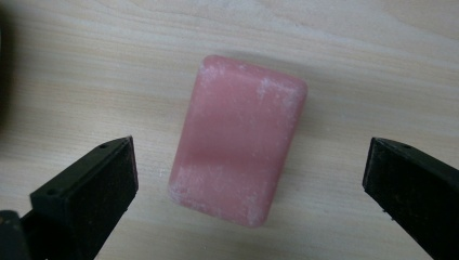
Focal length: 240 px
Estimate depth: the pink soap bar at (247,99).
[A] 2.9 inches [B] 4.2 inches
[B]
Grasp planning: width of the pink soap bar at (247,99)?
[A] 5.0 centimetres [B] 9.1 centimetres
[A]
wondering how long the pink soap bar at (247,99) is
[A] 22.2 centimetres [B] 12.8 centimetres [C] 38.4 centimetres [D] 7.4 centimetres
[D]
